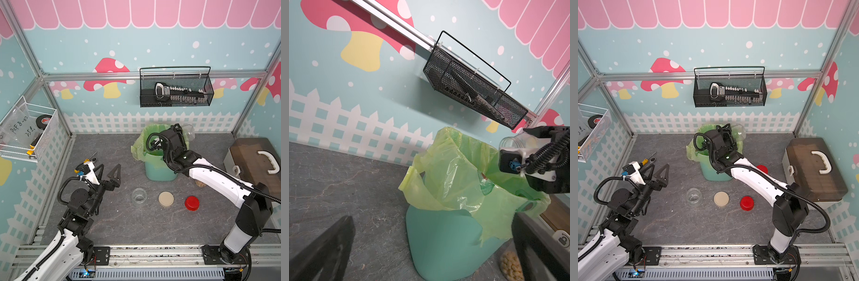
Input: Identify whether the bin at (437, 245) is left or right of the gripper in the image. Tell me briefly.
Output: Right, no doubt.
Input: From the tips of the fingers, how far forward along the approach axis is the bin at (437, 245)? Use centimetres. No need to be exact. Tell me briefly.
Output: 11 cm forward.
